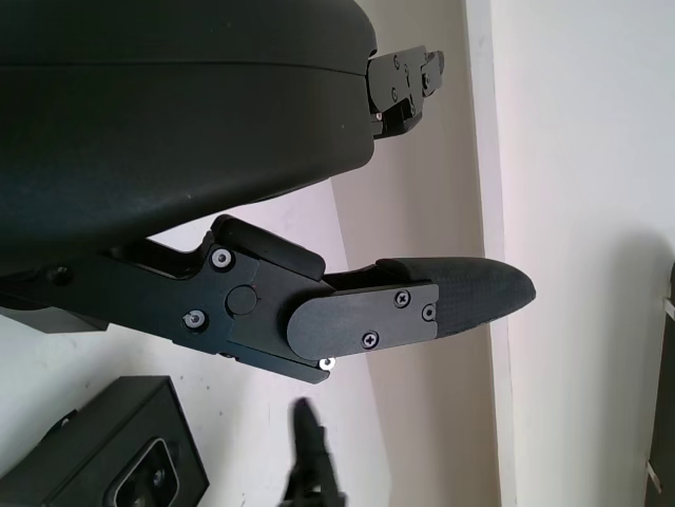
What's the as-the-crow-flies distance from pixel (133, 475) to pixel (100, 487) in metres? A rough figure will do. 0.02 m
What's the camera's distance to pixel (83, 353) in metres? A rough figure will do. 0.21 m
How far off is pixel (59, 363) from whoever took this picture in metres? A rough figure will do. 0.20 m
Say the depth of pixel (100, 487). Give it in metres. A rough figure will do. 0.17 m
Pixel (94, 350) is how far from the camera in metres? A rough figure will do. 0.22 m
